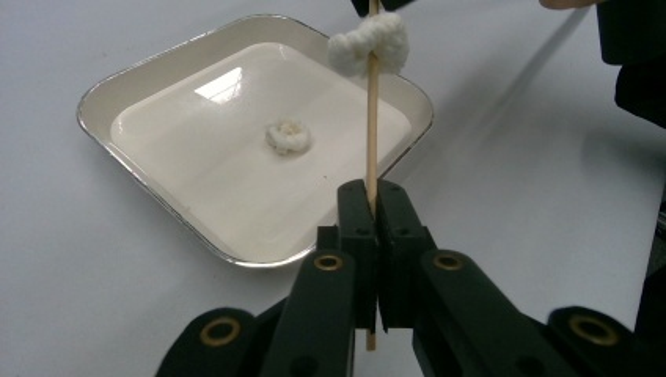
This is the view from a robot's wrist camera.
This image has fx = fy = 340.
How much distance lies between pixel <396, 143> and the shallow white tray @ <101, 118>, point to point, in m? 0.162 m
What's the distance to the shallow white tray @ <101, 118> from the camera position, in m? 0.179 m
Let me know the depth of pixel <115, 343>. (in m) 0.127 m
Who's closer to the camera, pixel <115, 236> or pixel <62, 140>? Pixel <115, 236>
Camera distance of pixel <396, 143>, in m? 0.200 m
